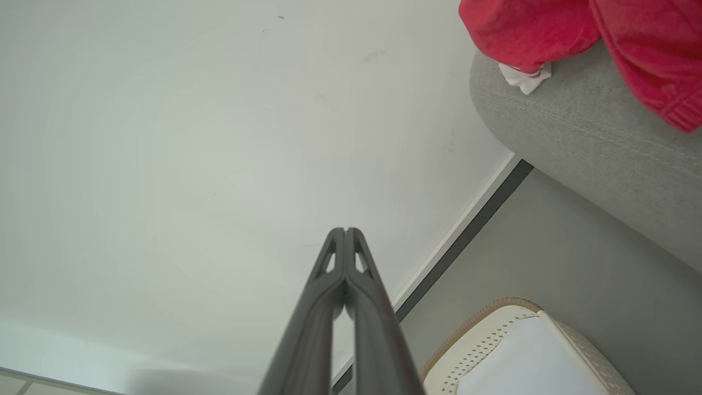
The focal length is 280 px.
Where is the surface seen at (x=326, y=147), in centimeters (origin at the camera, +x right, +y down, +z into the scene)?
(-5.1, -10.1, 56.5)

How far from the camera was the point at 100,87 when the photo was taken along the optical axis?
48.2 centimetres

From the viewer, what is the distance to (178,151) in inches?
21.46

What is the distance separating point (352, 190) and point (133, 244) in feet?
1.750

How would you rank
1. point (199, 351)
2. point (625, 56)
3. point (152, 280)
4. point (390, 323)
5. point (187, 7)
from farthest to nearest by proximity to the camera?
point (199, 351) → point (152, 280) → point (187, 7) → point (625, 56) → point (390, 323)

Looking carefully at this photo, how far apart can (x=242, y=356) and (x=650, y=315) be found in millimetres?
977

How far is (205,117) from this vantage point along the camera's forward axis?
0.521 meters

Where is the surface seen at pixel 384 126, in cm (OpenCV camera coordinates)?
(6.5, -14.0, 55.6)

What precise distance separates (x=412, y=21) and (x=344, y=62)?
131 mm

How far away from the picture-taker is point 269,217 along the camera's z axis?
62.7cm

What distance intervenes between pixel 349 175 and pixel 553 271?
0.433 m

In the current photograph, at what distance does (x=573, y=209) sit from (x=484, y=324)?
0.287 meters

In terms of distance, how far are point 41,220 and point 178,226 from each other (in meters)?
0.308

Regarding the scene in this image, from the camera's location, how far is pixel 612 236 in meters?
0.434

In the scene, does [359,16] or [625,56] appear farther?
[359,16]

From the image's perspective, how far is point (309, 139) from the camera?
0.555 m

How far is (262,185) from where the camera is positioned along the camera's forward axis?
590 millimetres

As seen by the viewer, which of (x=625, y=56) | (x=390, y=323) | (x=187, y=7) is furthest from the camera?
(x=187, y=7)

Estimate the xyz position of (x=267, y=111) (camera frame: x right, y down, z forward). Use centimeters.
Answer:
(-15.7, -15.9, 52.7)

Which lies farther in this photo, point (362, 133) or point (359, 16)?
point (362, 133)

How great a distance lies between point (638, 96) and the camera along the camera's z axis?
0.490 feet

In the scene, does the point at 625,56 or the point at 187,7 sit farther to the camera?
the point at 187,7

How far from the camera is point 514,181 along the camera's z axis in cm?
62.7
